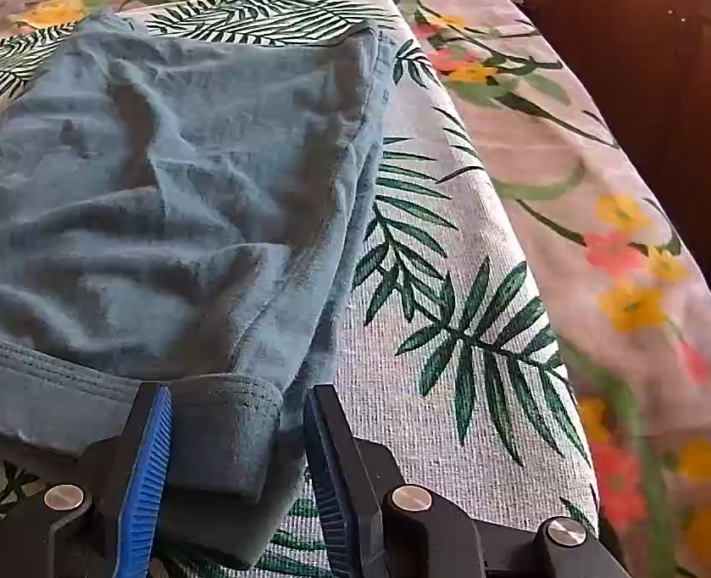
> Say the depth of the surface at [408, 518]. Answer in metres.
0.076 metres
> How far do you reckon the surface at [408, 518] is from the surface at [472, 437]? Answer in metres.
0.069 metres
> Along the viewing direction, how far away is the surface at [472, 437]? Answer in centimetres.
14.1 centimetres
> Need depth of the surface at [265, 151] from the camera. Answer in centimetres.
21.9 centimetres
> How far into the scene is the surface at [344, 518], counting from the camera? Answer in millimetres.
78 millimetres
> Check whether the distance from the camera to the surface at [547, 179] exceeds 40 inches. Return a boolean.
False
